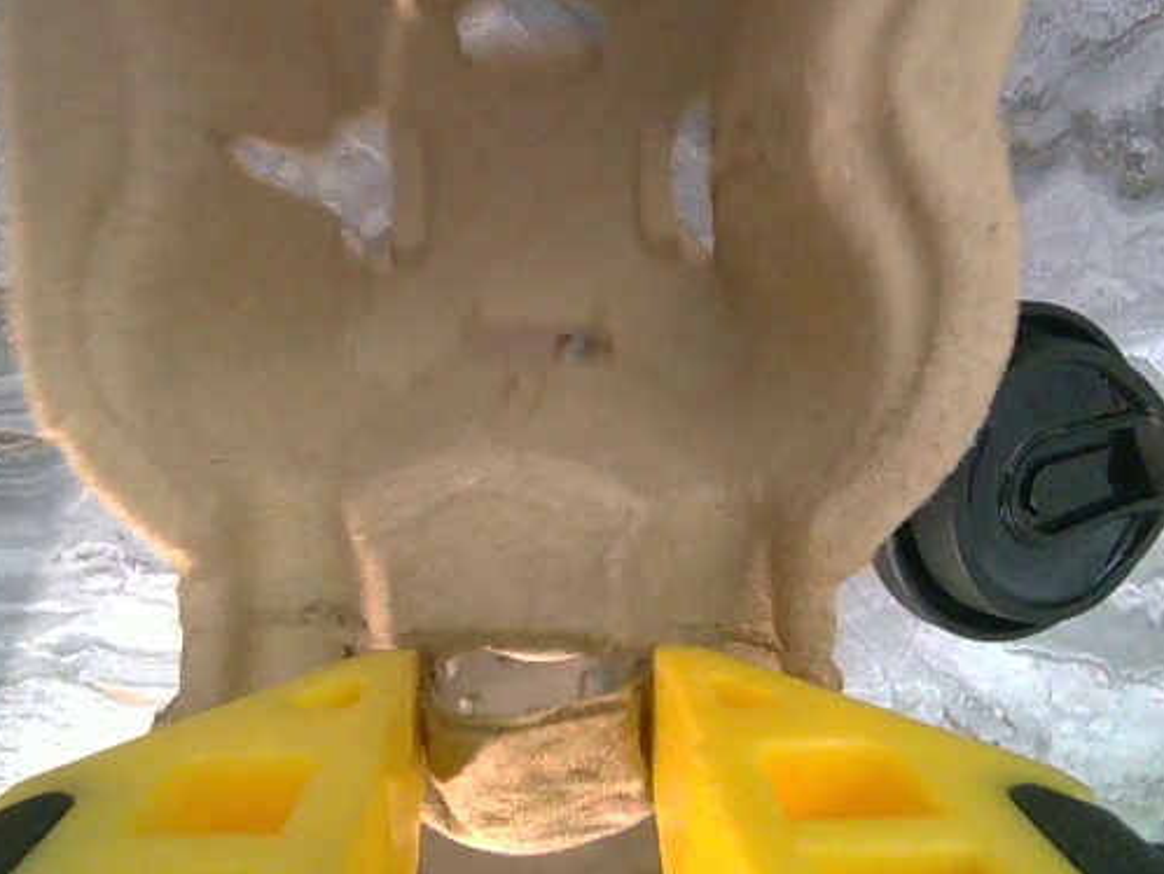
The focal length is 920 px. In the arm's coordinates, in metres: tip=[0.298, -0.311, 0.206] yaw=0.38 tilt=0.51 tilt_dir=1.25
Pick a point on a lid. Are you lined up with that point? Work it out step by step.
Lid: at (1062, 494)
Going straight down, the gripper lands at: (533, 699)
Offset right in the image ≈ 0.166 m
Offset up in the image ≈ -0.008 m, after correcting for the viewing angle (in raw pixels, the point is above the landing spot)
Image right, in the arm's axes = (cos(yaw), sin(yaw)) = (cos(0.38), sin(0.38)) = (0.929, 0.371)
Image up, in the arm's axes = (-sin(yaw), cos(yaw)) = (-0.371, 0.929)
Move = offset right · image right + offset up · image up = 0.166 · (0.929, 0.371) + (-0.008) · (-0.371, 0.929) = (0.157, 0.054) m
Target = tip + move = (0.298, -0.311) + (0.157, 0.054) = (0.455, -0.257) m
Length of the move = √(0.157² + 0.054²) = 0.166 m
Lined up (within 0.02 m)? 0.166 ≥ 0.02, so no
